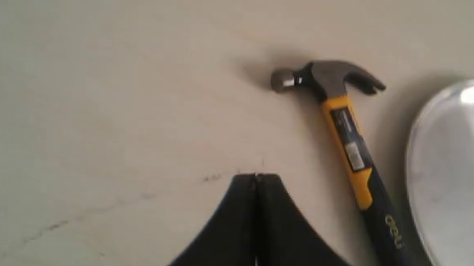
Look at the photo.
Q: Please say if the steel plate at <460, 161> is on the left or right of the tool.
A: right
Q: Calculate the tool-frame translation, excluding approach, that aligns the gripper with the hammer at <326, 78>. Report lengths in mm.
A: right 65 mm / down 41 mm
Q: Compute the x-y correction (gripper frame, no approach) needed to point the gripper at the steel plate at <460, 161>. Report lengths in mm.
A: right 209 mm / down 135 mm
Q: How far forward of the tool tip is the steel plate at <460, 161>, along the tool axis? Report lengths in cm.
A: 26.3 cm
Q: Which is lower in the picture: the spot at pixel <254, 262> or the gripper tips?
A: the spot at pixel <254, 262>
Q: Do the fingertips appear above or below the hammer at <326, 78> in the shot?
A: below
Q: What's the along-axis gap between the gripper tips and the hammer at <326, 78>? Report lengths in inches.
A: 9.8 in
